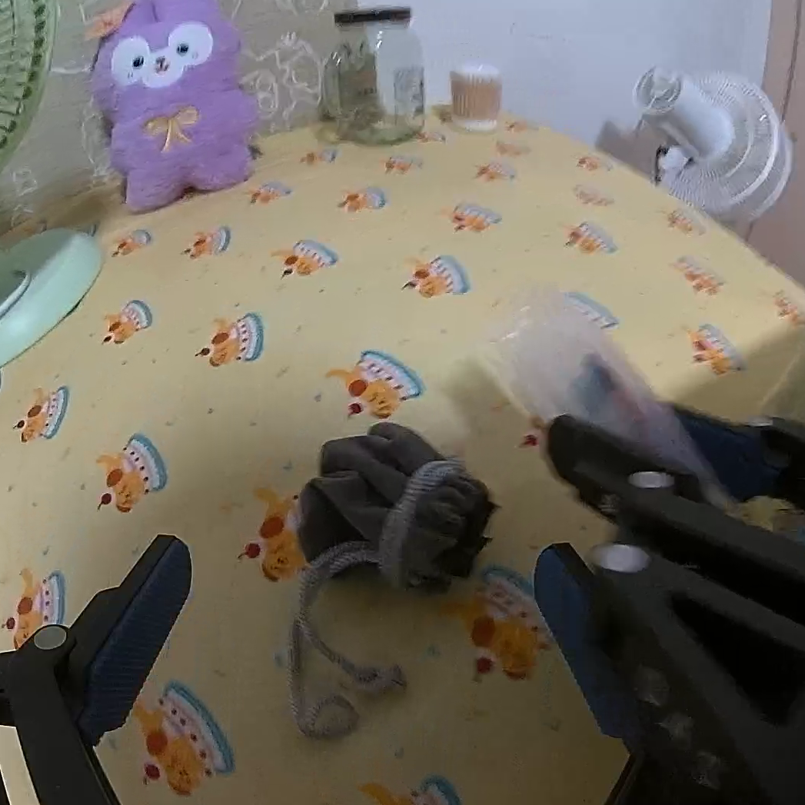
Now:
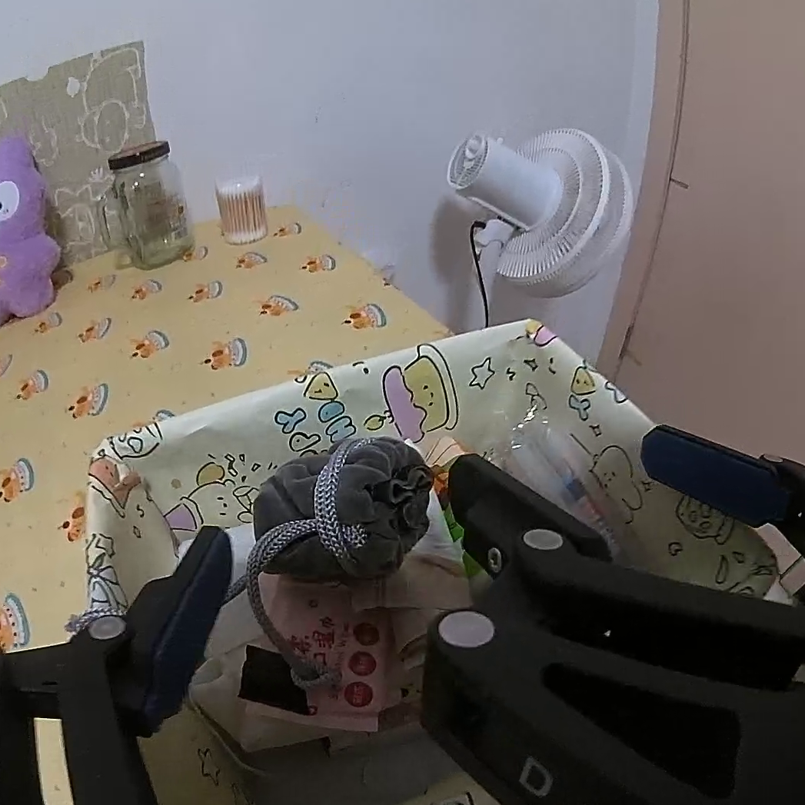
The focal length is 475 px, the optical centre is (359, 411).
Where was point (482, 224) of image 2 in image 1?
[664, 151]
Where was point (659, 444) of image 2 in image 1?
moved
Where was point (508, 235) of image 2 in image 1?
[683, 165]
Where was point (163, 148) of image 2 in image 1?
[404, 12]
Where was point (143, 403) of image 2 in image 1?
[526, 282]
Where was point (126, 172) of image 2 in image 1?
[361, 29]
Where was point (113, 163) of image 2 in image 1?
[345, 17]
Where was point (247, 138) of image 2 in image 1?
[452, 28]
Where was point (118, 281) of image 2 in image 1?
[342, 156]
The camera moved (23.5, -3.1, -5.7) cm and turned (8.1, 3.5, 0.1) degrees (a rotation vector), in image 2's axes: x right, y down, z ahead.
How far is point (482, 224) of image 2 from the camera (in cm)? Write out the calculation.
Same point in image 1: (664, 151)
Lens distortion: too large to triangulate
Depth by eye ≈ 65.4 cm
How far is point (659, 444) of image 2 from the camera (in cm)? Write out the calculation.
Same point in image 1: it moved, so can't triangulate
Depth by eye ≈ 13.4 cm
